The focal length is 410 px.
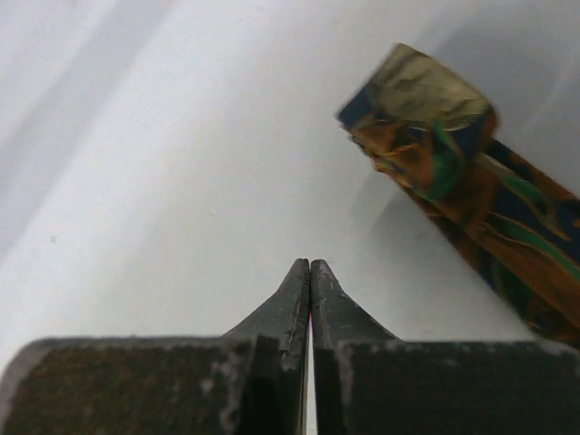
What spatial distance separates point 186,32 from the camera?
0.283m

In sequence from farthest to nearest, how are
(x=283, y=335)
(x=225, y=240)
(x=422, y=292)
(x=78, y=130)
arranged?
(x=78, y=130)
(x=225, y=240)
(x=422, y=292)
(x=283, y=335)

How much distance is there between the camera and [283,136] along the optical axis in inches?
8.74

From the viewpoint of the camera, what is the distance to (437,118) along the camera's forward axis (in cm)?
13.3

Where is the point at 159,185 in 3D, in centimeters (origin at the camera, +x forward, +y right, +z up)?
(24.8, -7.8, 1.9)

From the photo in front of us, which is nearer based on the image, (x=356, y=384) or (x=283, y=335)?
(x=356, y=384)

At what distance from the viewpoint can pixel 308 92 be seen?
0.735 feet

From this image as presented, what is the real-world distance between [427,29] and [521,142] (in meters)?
0.079

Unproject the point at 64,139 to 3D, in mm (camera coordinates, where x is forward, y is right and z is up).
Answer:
(300, -162, 57)

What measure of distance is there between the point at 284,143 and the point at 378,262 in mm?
84

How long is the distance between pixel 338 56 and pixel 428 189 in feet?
0.387

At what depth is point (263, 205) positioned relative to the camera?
0.213 metres

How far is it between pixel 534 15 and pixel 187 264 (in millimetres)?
212

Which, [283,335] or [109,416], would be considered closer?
[109,416]

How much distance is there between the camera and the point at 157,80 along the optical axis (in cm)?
27.9

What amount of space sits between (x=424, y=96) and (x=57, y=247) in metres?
0.243

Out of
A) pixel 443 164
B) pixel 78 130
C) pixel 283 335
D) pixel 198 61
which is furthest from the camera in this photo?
pixel 78 130

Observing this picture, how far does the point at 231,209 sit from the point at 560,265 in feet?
0.502

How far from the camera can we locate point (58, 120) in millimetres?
311

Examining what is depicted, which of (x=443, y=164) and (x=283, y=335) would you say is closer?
(x=283, y=335)

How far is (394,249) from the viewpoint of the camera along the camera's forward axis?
17.8 centimetres

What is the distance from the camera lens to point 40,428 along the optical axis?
1.21 inches

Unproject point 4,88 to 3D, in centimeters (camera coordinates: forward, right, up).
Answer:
(35.7, -24.3, 11.0)
